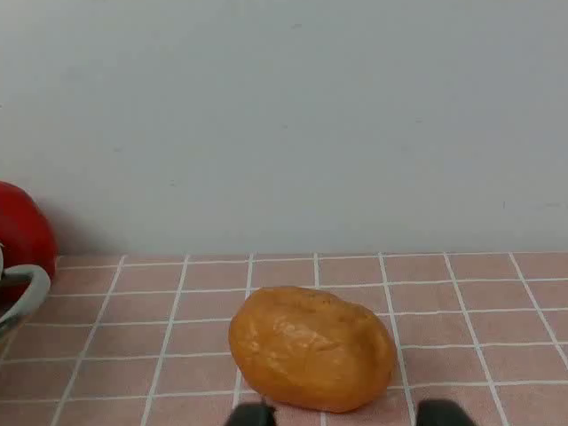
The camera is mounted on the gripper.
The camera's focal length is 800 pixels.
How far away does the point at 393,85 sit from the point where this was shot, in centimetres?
Estimated at 56.7 centimetres.
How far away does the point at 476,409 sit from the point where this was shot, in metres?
It's about 0.425 metres away.
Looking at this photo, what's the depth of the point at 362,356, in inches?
It's roughly 16.0 inches from the lens.
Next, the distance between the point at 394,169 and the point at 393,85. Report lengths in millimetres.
Looks like 64 millimetres.
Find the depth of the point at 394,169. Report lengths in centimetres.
Estimated at 59.7 centimetres.
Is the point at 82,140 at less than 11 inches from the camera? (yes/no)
no
